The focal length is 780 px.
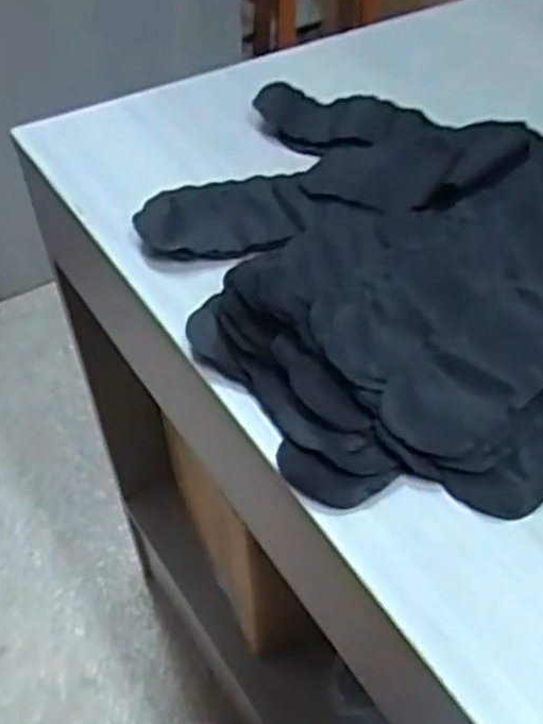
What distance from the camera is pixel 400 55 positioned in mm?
743

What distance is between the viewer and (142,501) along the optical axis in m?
1.04

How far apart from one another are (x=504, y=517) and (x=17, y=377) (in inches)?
45.67

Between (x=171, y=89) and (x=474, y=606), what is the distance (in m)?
0.53

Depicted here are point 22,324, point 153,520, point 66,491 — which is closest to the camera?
point 153,520

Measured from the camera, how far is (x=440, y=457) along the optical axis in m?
0.43

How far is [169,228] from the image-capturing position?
0.57 meters

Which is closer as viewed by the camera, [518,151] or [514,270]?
[514,270]

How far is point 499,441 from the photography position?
436mm

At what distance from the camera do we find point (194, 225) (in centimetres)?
57.4

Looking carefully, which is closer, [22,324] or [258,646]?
[258,646]

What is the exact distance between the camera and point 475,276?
1.600 ft

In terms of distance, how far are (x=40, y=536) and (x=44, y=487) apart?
91 mm

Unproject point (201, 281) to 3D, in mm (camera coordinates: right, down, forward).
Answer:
(-46, -53, 544)

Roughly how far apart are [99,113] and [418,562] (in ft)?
1.57

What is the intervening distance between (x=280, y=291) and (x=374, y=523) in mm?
160

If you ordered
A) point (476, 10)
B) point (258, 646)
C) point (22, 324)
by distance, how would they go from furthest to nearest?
1. point (22, 324)
2. point (258, 646)
3. point (476, 10)

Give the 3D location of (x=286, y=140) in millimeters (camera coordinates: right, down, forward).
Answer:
(14, -177, 657)

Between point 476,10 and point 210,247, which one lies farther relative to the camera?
point 476,10

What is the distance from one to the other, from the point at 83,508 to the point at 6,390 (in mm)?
283

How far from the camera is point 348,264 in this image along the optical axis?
0.50m

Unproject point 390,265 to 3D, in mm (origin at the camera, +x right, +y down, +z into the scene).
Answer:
(76, -60, 498)

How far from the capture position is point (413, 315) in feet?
1.56
